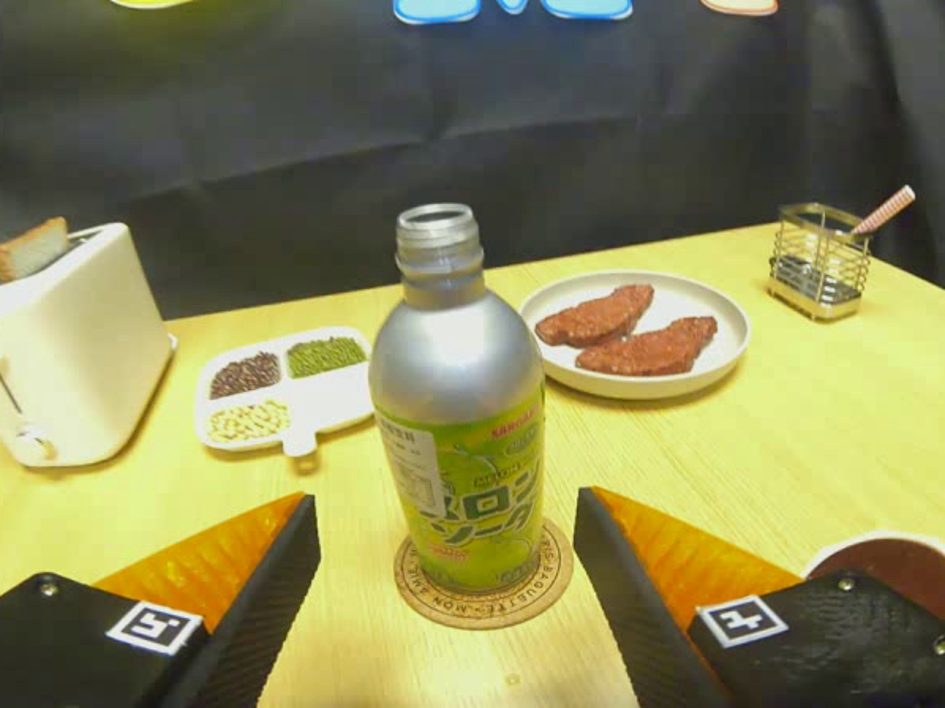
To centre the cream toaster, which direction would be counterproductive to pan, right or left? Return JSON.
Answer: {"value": "right"}
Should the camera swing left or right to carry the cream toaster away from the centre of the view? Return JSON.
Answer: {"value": "right"}
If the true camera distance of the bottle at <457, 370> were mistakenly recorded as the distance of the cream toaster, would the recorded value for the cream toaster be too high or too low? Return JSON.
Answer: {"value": "too low"}
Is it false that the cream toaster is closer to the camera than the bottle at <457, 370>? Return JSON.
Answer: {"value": "yes"}
